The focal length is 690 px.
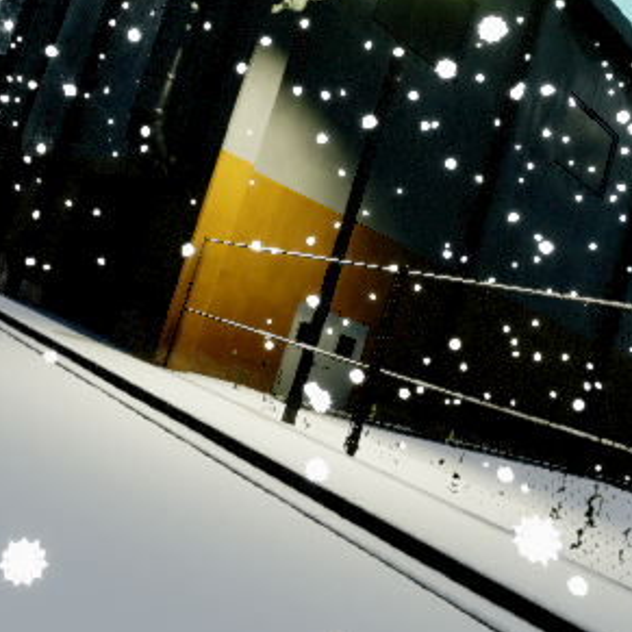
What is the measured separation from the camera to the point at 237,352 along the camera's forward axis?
17.0m

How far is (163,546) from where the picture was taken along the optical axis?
16.4 feet

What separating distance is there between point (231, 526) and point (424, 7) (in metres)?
17.6

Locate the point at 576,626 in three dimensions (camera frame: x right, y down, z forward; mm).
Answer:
(1942, 2325, 5836)

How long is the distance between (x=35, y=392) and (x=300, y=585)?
17.3ft

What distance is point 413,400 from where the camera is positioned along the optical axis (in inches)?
865

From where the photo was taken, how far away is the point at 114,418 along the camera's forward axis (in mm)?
9055

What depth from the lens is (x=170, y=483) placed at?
6.76 m

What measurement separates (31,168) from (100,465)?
19.6 metres

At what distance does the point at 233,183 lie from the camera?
1538 cm

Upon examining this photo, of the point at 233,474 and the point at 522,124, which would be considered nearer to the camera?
the point at 233,474

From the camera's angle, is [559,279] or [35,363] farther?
[559,279]

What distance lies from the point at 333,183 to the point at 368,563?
12980mm

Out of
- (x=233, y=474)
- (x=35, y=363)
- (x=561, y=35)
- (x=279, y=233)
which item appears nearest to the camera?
(x=233, y=474)

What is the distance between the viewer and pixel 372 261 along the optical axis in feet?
64.5

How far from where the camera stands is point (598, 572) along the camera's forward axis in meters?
8.37

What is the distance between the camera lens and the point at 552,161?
82.1 feet

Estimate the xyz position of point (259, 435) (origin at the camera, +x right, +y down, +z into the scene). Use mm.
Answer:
(-836, 1637, 9969)

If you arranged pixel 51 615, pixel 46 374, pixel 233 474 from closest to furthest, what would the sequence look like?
pixel 51 615 < pixel 233 474 < pixel 46 374

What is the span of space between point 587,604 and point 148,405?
6.35 meters

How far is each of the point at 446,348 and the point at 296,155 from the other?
27.0ft

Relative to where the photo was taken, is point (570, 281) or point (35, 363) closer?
point (35, 363)

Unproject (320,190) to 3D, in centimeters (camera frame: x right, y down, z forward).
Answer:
(6, -332, 1787)
